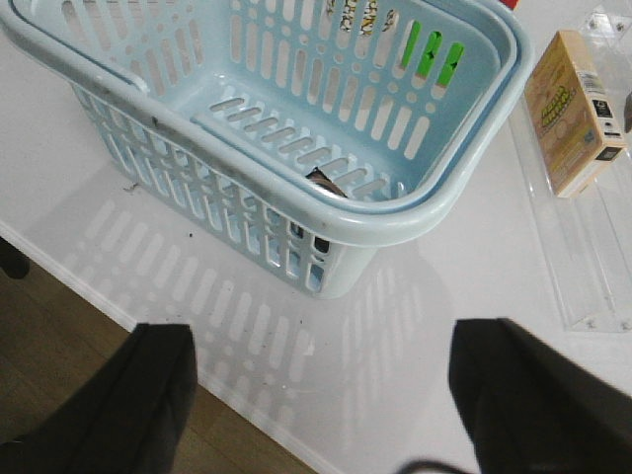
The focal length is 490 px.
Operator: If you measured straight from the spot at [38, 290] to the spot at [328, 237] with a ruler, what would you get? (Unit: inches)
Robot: 46.1 inches
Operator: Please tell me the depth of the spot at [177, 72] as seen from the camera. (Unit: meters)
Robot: 0.480 meters
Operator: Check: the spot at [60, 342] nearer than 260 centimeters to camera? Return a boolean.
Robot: True
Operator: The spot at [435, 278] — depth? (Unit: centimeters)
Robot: 44.1 centimeters
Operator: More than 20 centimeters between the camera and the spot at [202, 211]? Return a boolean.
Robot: True
